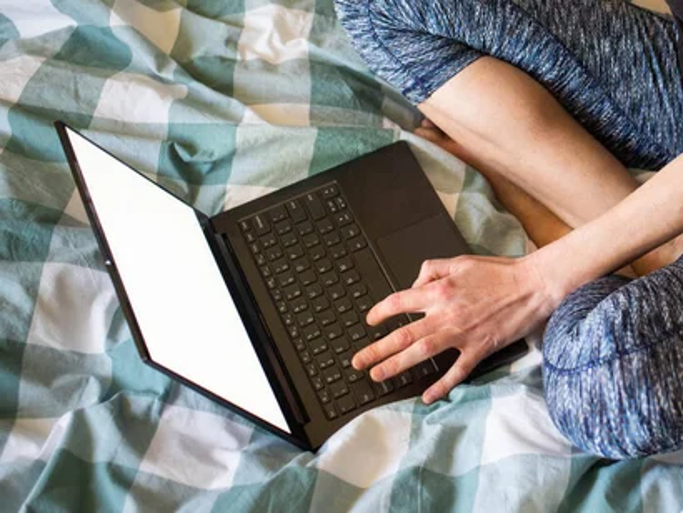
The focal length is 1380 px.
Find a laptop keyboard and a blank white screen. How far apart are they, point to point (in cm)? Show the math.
Laptop keyboard: at (325, 295), depth ≈ 141.2 cm
Blank white screen: at (174, 283), depth ≈ 135.8 cm
Difference across the image ≈ 14.3 cm
Depth difference = 141.2 - 135.8 = 5.4 cm
Total distance = √(difference across the image² + depth difference²) = √(14.3² + 5.4²) = 15.3 cm
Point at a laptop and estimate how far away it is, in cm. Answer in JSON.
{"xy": [272, 282], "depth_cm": 141.8}
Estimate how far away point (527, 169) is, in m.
1.511
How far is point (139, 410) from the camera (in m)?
1.356
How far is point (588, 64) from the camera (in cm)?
149.1
